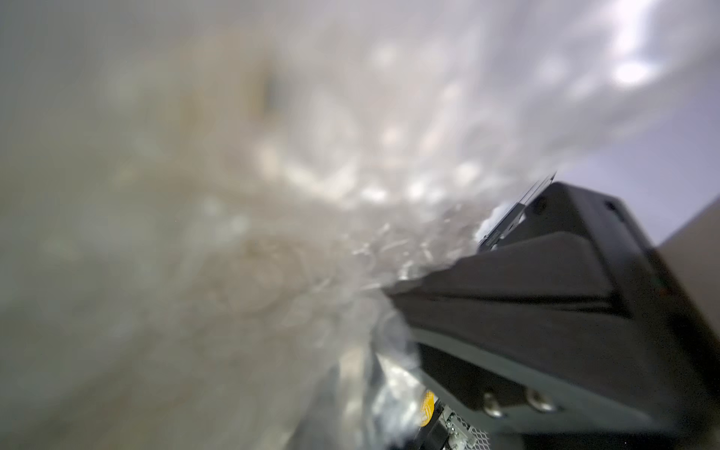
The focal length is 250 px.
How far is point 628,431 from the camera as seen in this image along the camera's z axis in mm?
61

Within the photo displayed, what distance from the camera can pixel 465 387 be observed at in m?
0.095

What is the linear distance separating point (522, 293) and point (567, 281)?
0.013m

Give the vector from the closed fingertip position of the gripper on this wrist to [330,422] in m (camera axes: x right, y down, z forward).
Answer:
(-0.007, -0.001, -0.030)

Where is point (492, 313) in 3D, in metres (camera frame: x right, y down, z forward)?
(0.042, 0.026, 0.077)

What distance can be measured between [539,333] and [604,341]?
0.044 ft

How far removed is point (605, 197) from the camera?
0.324ft

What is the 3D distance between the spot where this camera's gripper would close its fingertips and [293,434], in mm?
31

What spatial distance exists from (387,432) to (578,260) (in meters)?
0.075

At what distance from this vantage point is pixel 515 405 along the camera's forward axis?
80 mm

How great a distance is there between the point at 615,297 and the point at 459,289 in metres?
0.041

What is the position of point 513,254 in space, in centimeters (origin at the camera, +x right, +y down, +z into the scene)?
(5.6, 1.1, 8.9)

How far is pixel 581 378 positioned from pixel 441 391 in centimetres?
4.9

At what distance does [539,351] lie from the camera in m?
0.067

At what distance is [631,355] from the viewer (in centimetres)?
6.0

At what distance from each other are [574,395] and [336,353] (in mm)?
63

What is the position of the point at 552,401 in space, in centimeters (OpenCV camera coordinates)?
(5.4, 4.6, 6.9)

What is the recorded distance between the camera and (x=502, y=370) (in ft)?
0.234

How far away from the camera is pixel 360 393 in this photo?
0.076 metres

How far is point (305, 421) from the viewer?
0.071 m
